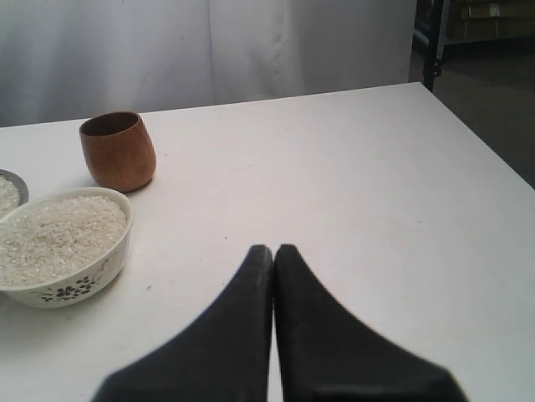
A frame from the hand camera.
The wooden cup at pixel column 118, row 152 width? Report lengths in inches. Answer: 2.8 in
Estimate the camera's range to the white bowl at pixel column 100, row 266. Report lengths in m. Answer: 0.313 m
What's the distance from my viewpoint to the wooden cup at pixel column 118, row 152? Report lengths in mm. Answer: 432 mm
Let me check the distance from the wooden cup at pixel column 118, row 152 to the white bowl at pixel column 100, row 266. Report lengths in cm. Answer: 15.6 cm
